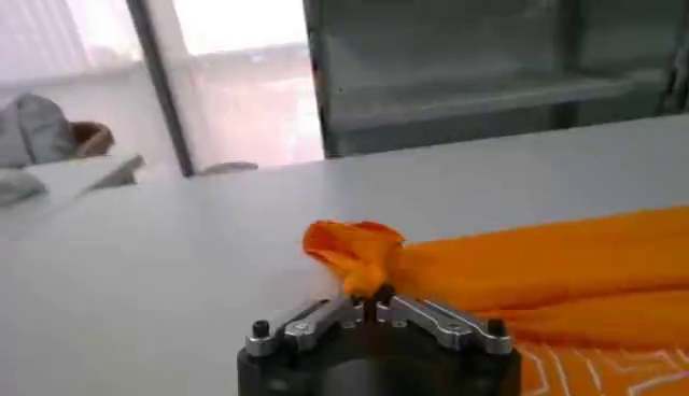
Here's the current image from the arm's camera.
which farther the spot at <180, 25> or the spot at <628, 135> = The spot at <180, 25>
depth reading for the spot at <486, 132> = 1.41m
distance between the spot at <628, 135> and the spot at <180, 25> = 1.55m
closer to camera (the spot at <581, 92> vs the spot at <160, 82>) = The spot at <581, 92>
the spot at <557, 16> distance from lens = 1.28m
